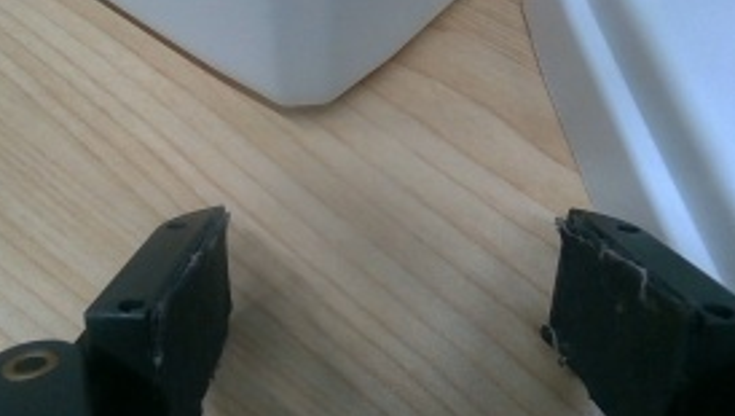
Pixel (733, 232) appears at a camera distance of nine centimetres.
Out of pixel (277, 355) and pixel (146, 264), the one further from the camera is pixel (277, 355).
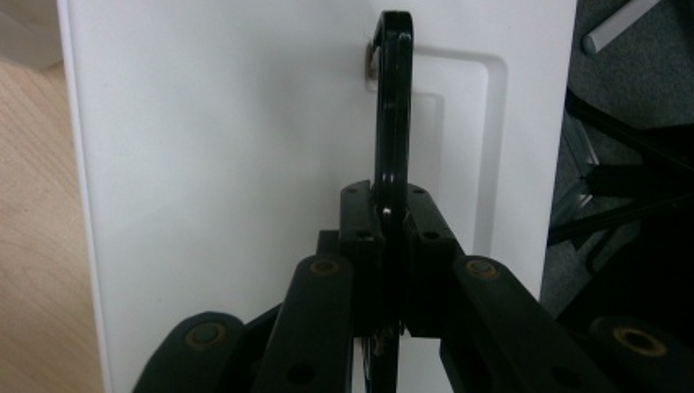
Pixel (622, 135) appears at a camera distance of one hundred eight centimetres.
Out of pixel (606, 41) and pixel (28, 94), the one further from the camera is pixel (606, 41).
